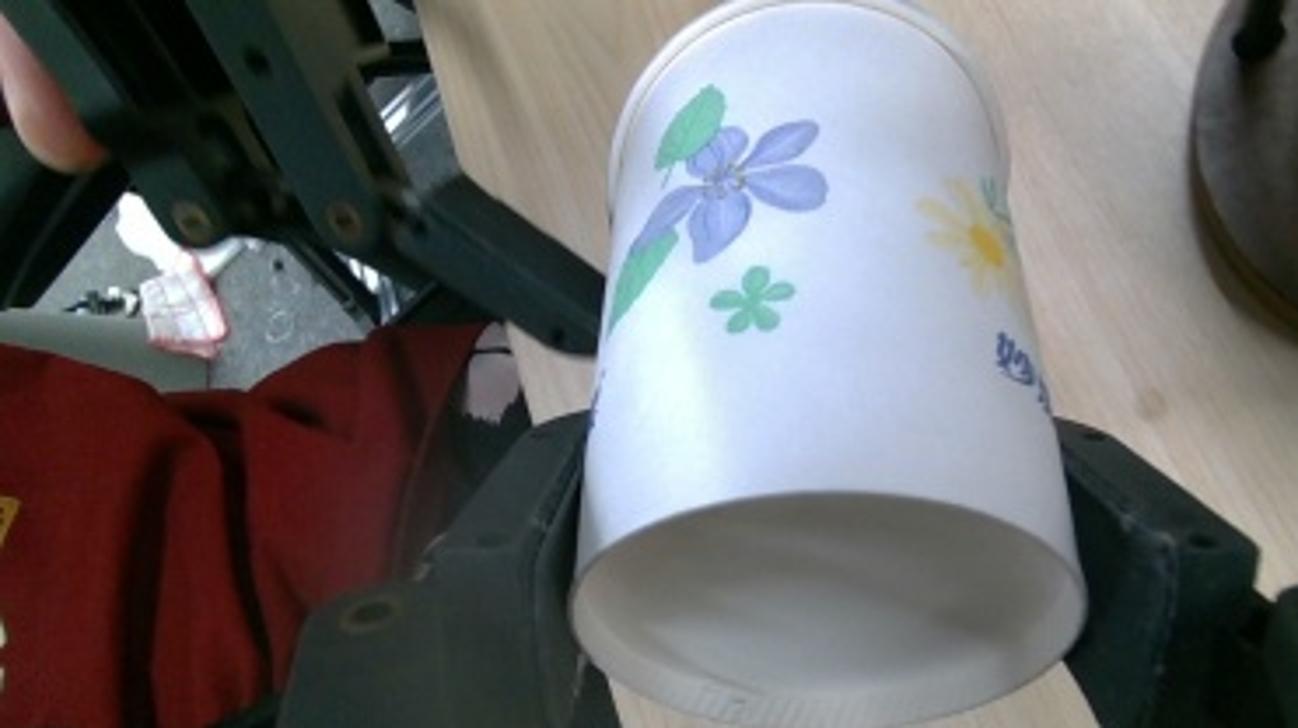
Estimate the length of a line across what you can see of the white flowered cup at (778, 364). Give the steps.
True size ≈ 4.4 cm
Opposite edges: (600, 364), (1037, 364)
Apparent size = 1037 - 600 = 437 px
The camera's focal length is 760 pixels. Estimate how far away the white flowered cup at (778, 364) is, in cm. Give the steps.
Depth = focal length * true size / apparent size = 760 * 4.4 / 437 = 7.7 cm
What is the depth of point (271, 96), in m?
0.103
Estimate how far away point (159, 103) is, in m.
0.105
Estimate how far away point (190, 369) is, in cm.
142.3
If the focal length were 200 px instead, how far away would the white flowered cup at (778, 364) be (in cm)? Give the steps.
Depth = focal length * true size / apparent size = 200 * 4.4 / 437 = 2.0 cm
